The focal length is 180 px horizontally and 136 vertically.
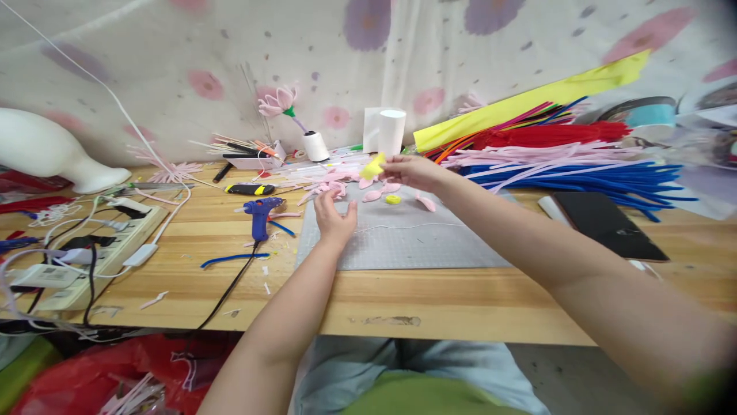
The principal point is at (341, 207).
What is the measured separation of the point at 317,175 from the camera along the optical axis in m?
0.50

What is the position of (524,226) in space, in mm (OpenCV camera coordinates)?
(219, 30, 219)

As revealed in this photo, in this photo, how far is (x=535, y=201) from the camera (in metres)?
0.38

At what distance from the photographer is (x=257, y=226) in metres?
0.37

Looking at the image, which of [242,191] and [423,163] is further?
[242,191]

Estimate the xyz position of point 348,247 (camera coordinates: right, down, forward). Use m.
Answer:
(0.012, 0.102, 0.347)

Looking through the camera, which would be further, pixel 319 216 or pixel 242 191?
pixel 242 191

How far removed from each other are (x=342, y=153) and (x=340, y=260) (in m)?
0.42

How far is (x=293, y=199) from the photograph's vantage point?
466 millimetres

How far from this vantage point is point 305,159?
1.874ft

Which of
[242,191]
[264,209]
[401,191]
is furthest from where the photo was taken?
[242,191]

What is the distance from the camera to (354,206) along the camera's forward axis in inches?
12.64

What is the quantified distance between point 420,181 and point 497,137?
0.820ft

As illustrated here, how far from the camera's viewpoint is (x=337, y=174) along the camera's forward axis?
465mm

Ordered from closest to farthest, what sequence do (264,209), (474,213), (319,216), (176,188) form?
(474,213) → (319,216) → (264,209) → (176,188)

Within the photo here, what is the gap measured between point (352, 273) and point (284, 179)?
0.38 metres

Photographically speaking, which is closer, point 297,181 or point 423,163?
point 423,163

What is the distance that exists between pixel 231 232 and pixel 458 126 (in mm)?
652

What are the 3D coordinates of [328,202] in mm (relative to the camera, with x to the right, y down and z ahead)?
(-24, -12, 316)

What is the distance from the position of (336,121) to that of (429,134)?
0.26 metres

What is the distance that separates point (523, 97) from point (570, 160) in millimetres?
224

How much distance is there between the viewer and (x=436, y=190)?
0.957ft

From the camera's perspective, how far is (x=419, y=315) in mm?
259
